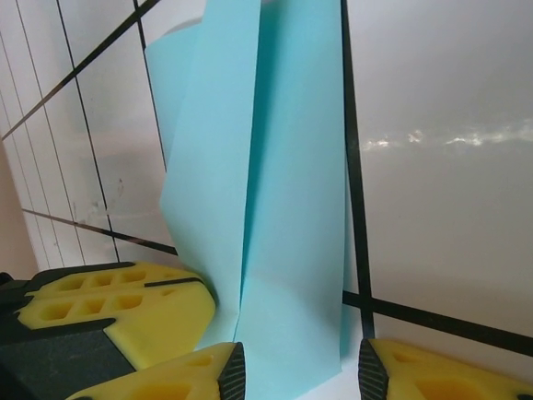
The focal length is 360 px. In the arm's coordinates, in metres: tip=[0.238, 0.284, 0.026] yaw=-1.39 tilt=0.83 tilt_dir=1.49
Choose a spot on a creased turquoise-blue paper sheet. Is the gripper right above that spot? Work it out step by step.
Creased turquoise-blue paper sheet: at (249, 80)
Where the gripper would land: (338, 337)
Gap right in the image ≈ -0.030 m
Gap up in the image ≈ 0.071 m
Image right, in the arm's axes = (cos(yaw), sin(yaw)) = (cos(-1.39), sin(-1.39)) = (0.180, -0.984)
Image up, in the arm's axes = (-sin(yaw), cos(yaw)) = (0.984, 0.180)
Move = gap right * image right + gap up * image up = -0.030 * (0.180, -0.984) + 0.071 * (0.984, 0.180) = (0.064, 0.042) m
Goal = tip + move = (0.238, 0.284) + (0.064, 0.042) = (0.302, 0.326) m
Distance to move = sqrt(0.064^2 + 0.042^2) = 0.077 m
Lined up (within 0.02 m)? 0.077 >= 0.02, so no
